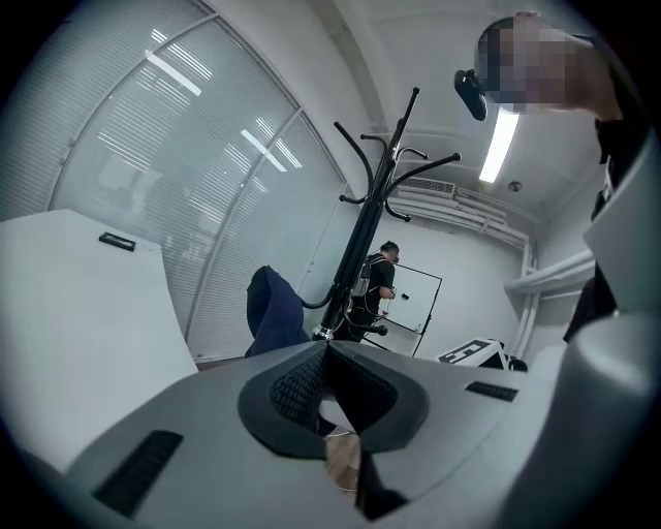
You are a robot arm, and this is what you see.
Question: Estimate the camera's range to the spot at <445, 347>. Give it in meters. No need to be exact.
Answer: Roughly 1.89 meters

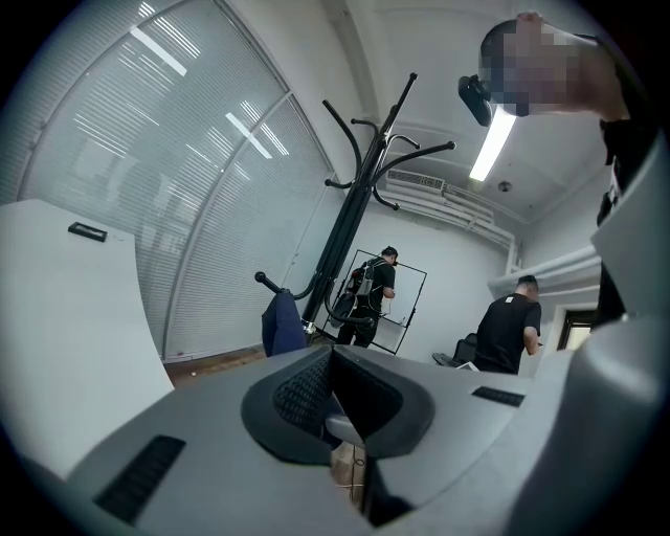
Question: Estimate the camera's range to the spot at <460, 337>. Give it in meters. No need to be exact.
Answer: Roughly 2.02 meters

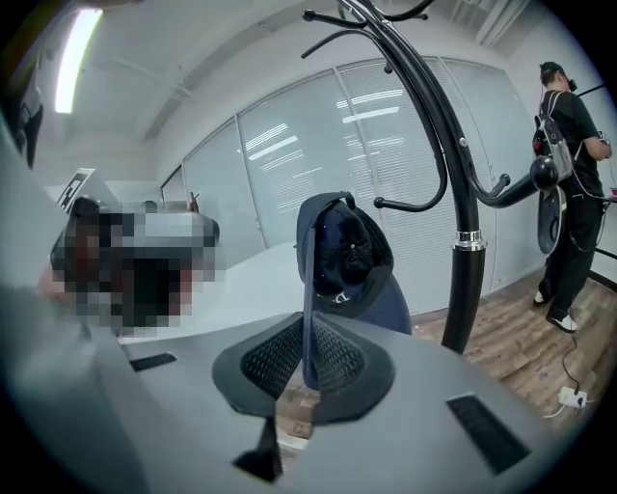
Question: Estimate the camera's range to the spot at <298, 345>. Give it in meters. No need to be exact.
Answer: Roughly 0.09 meters

